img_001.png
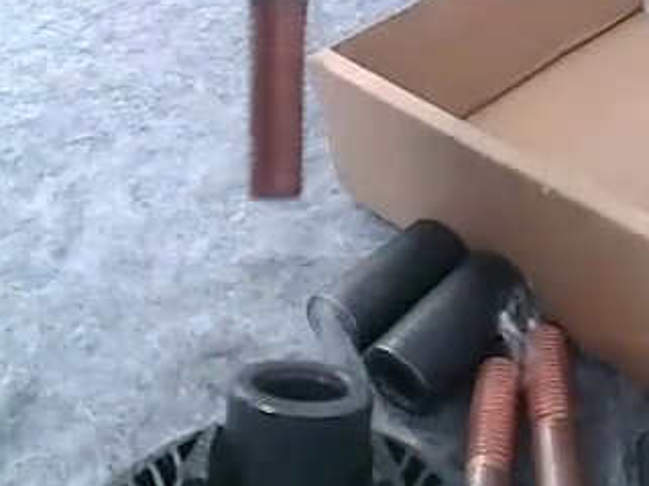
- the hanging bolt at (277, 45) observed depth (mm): 132
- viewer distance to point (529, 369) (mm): 181
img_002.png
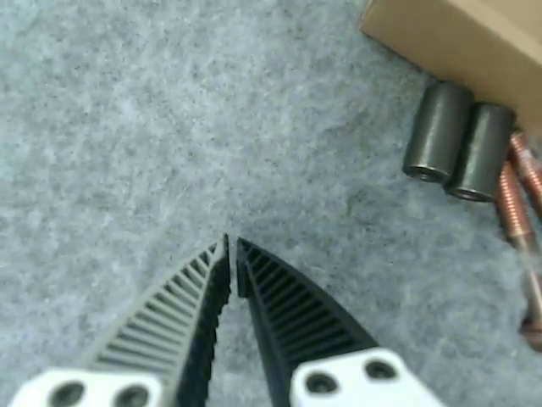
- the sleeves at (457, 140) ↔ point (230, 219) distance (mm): 89
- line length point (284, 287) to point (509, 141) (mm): 106
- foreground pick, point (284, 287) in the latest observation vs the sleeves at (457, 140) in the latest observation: point (284, 287) in the latest observation
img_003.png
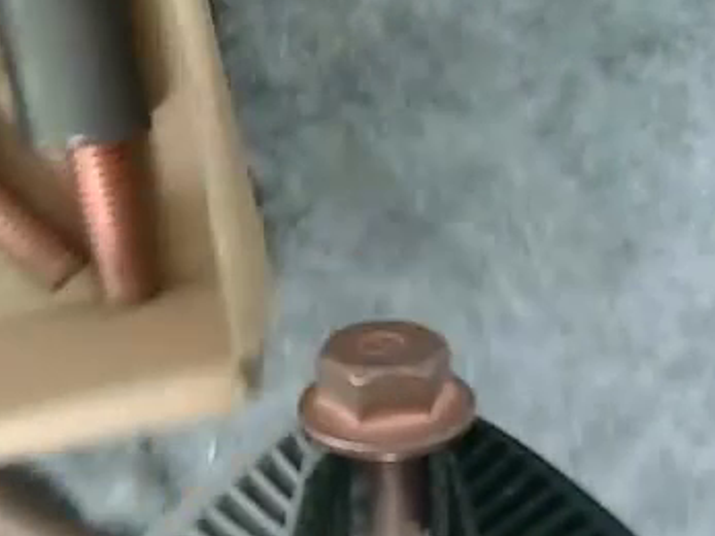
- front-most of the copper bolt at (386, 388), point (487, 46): copper bolt at (386, 388)
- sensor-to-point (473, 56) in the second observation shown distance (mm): 128
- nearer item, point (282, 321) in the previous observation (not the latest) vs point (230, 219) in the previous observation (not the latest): point (282, 321) in the previous observation (not the latest)
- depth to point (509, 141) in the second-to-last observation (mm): 146
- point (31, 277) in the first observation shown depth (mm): 239
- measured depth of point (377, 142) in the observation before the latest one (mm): 152
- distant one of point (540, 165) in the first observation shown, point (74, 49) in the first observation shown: point (74, 49) in the first observation shown
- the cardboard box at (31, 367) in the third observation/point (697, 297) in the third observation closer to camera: cardboard box at (31, 367) in the third observation
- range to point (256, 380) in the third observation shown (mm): 122
